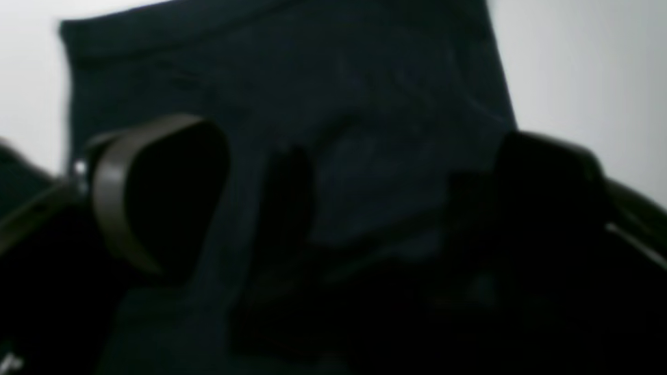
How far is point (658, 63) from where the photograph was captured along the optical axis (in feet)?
0.48

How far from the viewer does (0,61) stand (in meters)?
0.19

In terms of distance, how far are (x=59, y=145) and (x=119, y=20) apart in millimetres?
63

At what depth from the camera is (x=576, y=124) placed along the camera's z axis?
5.92 inches

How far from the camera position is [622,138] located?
14.8cm

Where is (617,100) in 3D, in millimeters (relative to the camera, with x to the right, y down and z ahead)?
(116, -35, 148)

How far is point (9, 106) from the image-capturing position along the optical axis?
0.604 ft

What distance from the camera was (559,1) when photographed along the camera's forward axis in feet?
0.50

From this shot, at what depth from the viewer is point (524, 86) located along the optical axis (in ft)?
0.50

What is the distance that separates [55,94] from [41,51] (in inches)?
0.89

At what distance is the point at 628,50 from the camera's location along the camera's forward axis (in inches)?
5.79

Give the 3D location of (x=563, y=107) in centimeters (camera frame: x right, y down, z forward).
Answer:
(9.5, -3.3, 15.1)

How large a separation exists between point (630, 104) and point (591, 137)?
20 mm

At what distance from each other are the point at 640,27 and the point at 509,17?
52 mm

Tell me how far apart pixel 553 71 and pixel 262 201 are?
13.0 cm

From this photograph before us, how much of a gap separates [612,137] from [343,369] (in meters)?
0.14

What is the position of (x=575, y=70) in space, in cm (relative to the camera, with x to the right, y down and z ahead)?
(10.0, -4.9, 15.0)

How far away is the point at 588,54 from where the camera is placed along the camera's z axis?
0.491 ft
